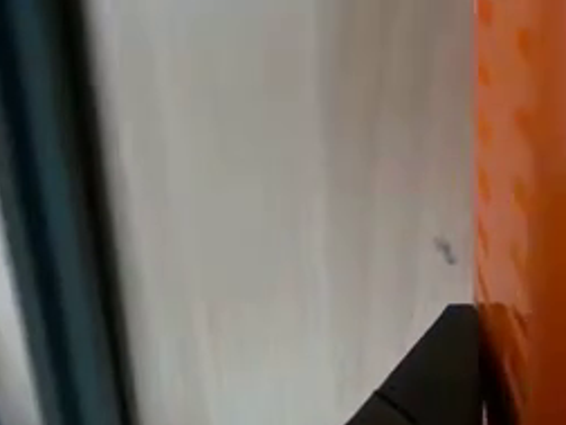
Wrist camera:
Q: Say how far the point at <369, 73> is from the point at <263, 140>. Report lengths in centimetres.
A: 2.5 centimetres
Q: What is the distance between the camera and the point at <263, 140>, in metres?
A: 0.147 metres
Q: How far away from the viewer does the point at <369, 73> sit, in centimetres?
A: 13.8 centimetres
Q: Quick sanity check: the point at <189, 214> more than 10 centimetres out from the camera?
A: yes
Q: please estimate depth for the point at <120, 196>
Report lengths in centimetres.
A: 16.2 centimetres
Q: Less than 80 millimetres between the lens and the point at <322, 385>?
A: no
